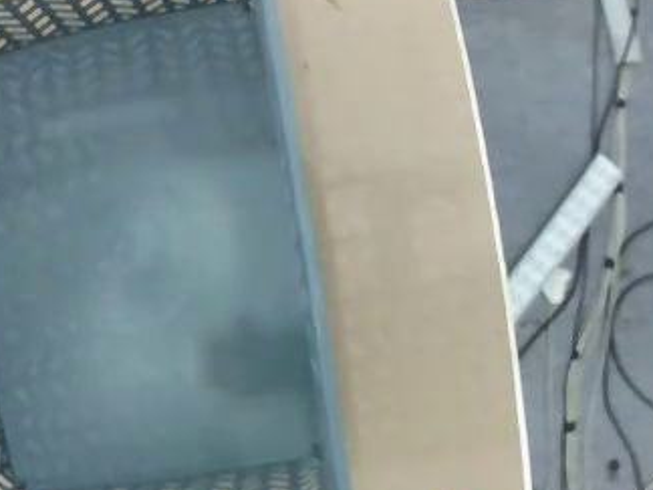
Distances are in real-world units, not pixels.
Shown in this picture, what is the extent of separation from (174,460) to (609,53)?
123.2cm

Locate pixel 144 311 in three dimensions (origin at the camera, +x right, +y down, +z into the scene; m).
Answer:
(-0.108, 0.038, 0.425)

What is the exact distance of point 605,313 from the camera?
131.5 centimetres

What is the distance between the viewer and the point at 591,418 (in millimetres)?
1306

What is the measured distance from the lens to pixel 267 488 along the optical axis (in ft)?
1.249

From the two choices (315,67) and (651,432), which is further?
(651,432)

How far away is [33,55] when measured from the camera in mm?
429

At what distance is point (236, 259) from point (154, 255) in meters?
0.049

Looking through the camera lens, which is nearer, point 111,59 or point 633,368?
point 111,59

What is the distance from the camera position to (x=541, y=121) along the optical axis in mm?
1329

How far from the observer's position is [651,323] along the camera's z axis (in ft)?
4.318

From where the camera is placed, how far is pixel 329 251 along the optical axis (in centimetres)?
43.2

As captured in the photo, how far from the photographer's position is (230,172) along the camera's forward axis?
0.429 m

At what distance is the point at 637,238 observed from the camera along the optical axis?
1.322 meters

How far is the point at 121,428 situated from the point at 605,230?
1.118m

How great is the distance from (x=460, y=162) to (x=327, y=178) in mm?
80

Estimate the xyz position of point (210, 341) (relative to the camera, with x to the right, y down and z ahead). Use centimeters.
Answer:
(-6.8, 5.6, 42.5)

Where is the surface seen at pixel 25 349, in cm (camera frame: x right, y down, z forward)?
(-18.5, 6.2, 42.2)

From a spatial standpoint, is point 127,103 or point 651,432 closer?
point 127,103

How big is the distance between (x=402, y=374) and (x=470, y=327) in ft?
0.163

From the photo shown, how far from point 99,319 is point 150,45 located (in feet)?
0.558
